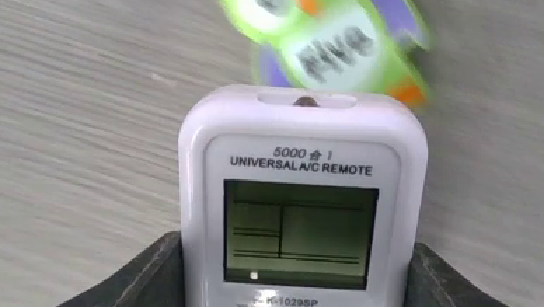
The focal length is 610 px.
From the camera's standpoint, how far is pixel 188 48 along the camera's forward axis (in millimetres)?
234

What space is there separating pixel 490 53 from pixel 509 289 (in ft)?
0.272

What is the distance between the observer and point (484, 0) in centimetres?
19.5

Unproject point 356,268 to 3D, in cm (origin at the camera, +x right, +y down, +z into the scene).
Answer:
(1.8, 2.4, 12.3)

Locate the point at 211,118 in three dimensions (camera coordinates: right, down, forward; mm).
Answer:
(-11, -6, 116)

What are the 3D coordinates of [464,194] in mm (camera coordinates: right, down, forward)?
(68, 14, 208)

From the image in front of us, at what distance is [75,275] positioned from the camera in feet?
0.901

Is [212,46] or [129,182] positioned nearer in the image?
[212,46]

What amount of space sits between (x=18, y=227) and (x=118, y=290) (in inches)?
7.76

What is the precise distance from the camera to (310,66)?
0.200 meters

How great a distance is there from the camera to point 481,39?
197 millimetres

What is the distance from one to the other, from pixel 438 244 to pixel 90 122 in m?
0.148

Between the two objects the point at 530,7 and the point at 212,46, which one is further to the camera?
the point at 212,46

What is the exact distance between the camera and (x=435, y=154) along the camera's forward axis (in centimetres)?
20.9

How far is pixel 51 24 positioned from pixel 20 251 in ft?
0.345

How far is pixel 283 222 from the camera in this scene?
0.120 m

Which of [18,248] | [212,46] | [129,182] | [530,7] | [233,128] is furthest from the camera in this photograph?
[18,248]

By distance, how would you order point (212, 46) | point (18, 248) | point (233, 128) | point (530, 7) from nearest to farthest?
point (233, 128), point (530, 7), point (212, 46), point (18, 248)

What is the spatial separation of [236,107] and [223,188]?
0.016 m

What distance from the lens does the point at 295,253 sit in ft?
0.402

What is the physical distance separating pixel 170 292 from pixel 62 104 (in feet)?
0.521

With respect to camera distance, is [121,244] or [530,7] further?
[121,244]

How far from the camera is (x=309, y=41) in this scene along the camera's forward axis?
19.9cm
